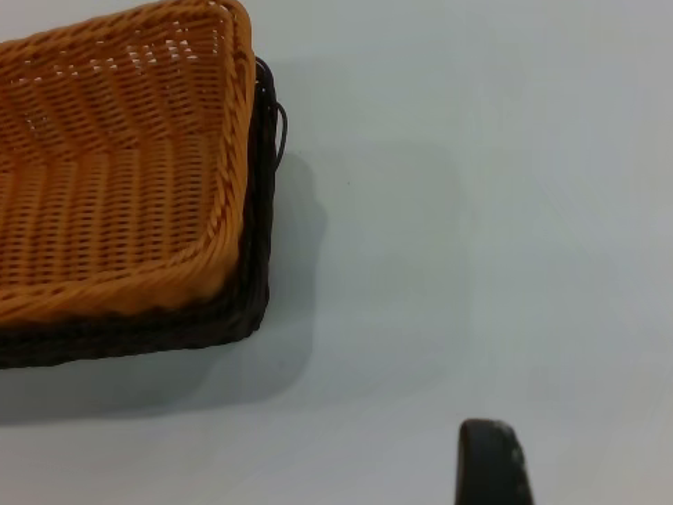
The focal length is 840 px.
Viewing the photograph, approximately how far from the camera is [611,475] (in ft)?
1.504

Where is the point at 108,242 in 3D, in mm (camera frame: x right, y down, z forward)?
(-150, -6, 558)

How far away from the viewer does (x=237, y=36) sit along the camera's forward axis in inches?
19.94

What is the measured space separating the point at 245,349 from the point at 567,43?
33.0 centimetres

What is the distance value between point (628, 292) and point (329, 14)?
32.8 centimetres

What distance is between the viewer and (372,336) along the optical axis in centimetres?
52.4

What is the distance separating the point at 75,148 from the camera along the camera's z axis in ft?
1.992

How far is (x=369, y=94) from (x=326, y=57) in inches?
2.12

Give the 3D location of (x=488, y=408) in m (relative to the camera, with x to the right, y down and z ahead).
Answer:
(0.088, 0.091, 0.489)

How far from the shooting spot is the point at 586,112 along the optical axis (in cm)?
59.1

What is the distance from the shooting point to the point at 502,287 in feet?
1.736

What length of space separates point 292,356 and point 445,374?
0.096 metres

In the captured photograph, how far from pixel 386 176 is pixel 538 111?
4.70 inches

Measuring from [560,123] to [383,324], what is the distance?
0.196 meters

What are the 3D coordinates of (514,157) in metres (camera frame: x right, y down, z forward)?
(0.123, -0.066, 0.581)

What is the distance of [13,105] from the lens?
58.3cm

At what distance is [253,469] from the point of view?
492 mm

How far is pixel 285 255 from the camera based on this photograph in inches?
22.25
